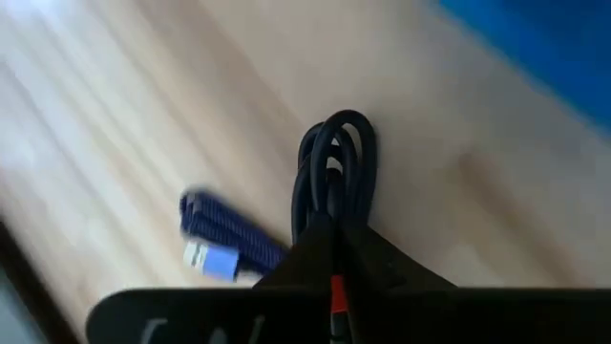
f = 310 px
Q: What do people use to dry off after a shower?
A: A towel
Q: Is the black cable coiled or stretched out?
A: The black cable is coiled into loops.
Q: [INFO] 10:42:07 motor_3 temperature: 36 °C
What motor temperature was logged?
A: 36 °C
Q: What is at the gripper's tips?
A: A black cable
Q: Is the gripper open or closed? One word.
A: Closed
